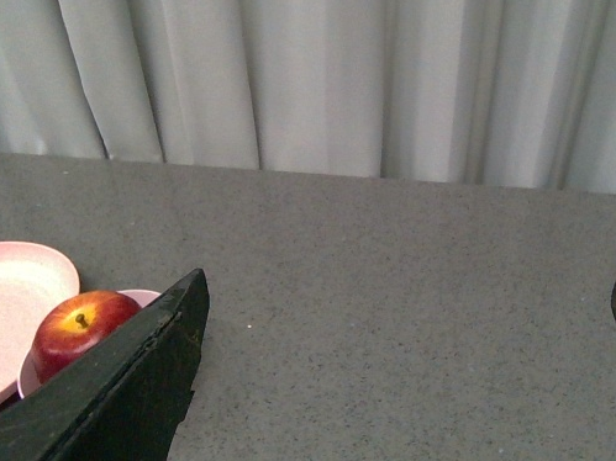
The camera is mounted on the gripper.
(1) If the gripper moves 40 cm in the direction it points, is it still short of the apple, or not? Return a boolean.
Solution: False
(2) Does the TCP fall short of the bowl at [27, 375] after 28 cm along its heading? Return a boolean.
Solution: False
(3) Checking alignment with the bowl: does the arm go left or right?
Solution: Left
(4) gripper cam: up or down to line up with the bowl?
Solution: Down
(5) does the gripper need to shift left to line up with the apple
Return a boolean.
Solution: True
